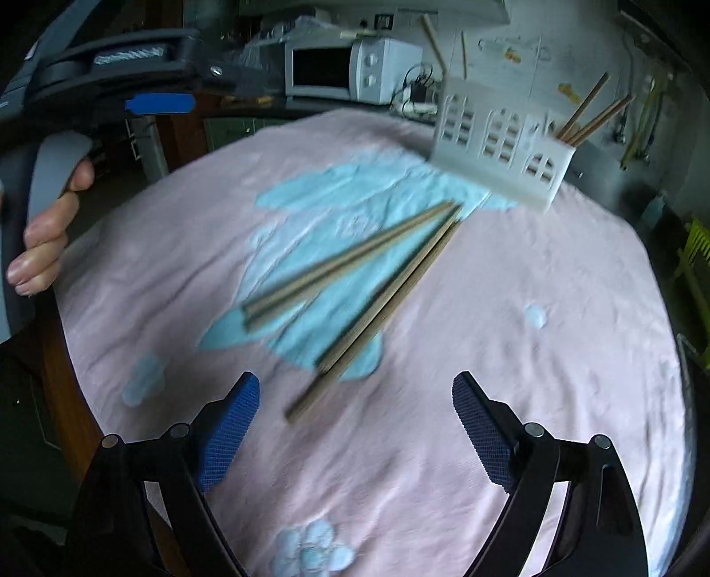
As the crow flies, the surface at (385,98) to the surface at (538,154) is 668 mm.
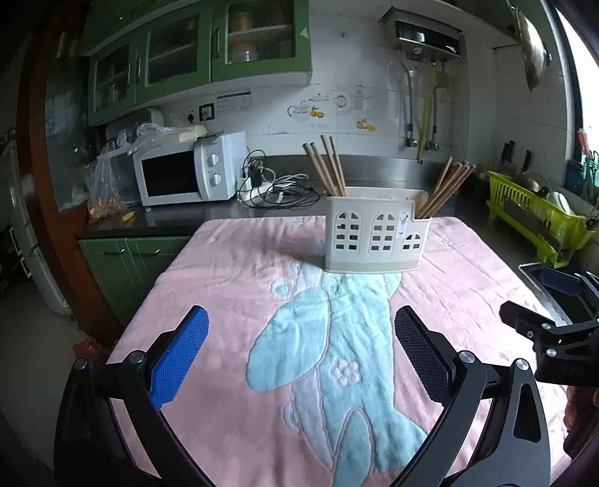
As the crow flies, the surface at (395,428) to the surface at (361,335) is 141 mm.
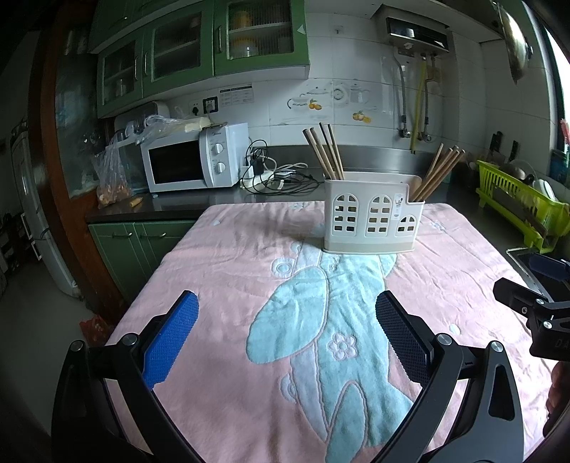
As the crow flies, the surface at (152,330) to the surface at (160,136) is 941 mm.
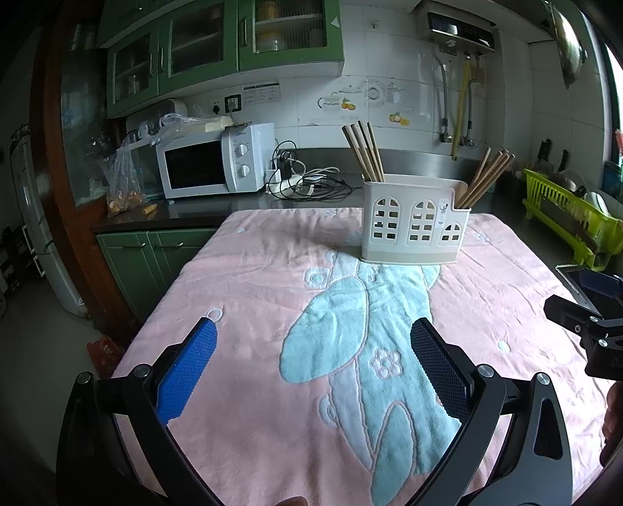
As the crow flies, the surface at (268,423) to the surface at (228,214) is 619 mm.
